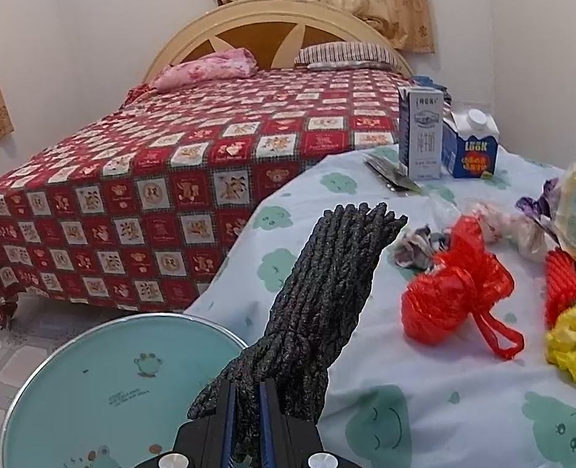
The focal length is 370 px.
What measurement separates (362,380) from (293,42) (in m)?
2.608

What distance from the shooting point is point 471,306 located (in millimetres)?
227

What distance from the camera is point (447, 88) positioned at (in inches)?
95.34

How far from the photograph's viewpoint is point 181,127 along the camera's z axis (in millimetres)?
987

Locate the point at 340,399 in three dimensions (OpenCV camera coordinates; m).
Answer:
(0.034, 0.099, 0.212)

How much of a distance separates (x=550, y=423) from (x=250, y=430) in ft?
0.623

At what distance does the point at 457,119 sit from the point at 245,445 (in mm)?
521

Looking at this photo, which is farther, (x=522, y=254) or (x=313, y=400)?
(x=522, y=254)

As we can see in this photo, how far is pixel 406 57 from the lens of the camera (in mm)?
2366

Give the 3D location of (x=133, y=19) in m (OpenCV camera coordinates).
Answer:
(-1.119, -1.742, 2.409)

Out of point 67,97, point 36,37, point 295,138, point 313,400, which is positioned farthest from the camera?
point 67,97

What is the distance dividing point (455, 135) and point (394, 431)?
43.9cm

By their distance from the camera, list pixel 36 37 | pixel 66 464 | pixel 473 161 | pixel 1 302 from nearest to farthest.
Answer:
pixel 66 464 → pixel 473 161 → pixel 1 302 → pixel 36 37

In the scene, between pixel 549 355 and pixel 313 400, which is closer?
pixel 313 400

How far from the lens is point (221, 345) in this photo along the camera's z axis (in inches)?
11.64

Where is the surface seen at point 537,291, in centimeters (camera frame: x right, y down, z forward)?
(23.3, 4.1, 29.0)

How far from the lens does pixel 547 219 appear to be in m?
0.289

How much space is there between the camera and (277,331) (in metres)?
0.139

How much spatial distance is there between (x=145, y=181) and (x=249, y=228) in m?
0.479

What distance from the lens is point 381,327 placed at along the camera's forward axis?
0.854 feet

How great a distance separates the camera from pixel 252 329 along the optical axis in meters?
0.305

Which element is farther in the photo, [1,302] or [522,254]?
[1,302]

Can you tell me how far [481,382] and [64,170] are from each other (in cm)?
104.4
